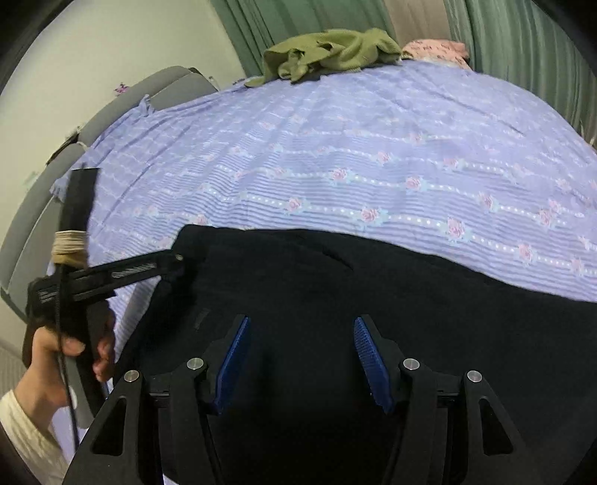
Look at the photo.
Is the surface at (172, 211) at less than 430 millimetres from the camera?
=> Yes
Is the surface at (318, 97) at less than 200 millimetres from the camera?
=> No
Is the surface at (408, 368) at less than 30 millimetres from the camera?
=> No
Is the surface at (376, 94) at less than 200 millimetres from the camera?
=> No
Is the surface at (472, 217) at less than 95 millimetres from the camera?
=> No
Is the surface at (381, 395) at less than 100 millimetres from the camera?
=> Yes
